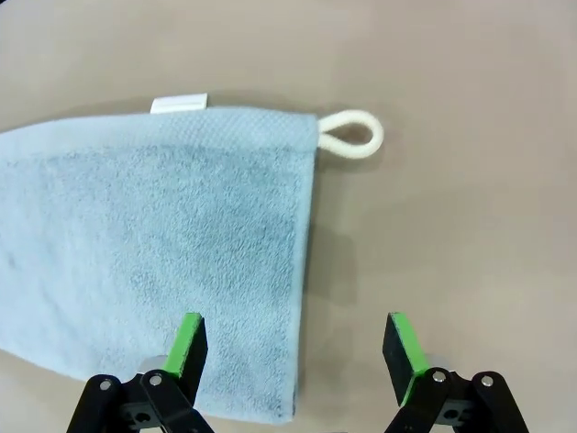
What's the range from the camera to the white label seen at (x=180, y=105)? 6 in
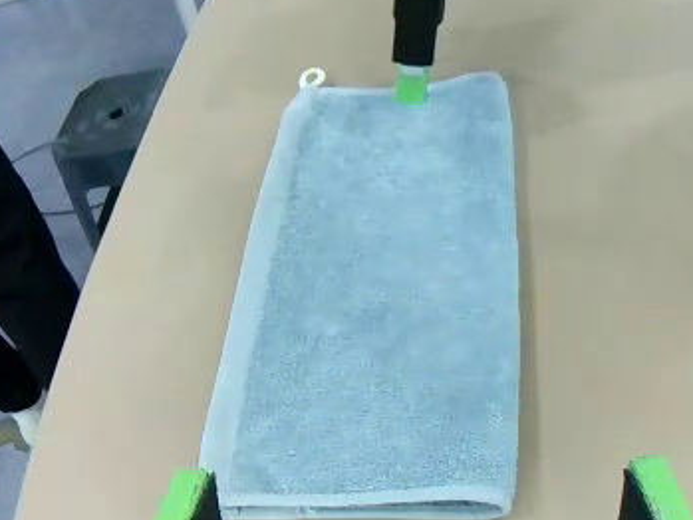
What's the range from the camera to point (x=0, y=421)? 60 in
